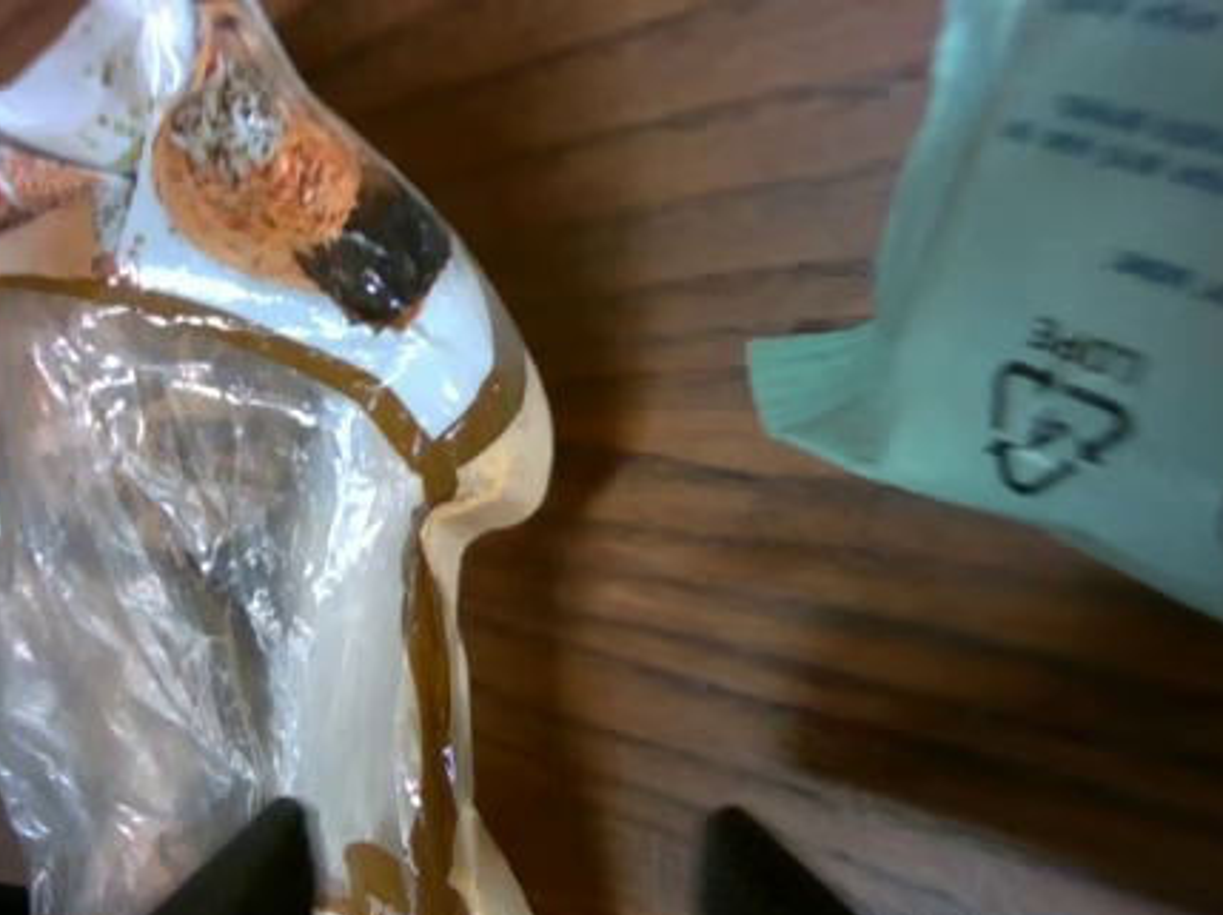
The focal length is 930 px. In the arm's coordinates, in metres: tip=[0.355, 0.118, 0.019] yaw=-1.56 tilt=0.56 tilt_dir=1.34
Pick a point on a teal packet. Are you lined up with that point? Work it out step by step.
Teal packet: at (1136, 371)
Going straight down, the gripper lands at: (628, 732)
Gap right in the image ≈ 0.046 m
Gap up in the image ≈ 0.053 m
Image right, in the arm's axes = (cos(yaw), sin(yaw)) = (cos(-1.56), sin(-1.56)) = (0.011, -1.000)
Image up, in the arm's axes = (-sin(yaw), cos(yaw)) = (1.000, 0.011)
Move = gap right × image right + gap up × image up = 0.046 × (0.011, -1.000) + 0.053 × (1.000, 0.011) = (0.054, -0.045) m
New position = tip + move = (0.355, 0.118) + (0.054, -0.045) = (0.409, 0.073) m
Length of the move = √(0.054² + (-0.045)²) = 0.070 m
Lined up (within 0.02 m)? 0.070 ≥ 0.02, so no
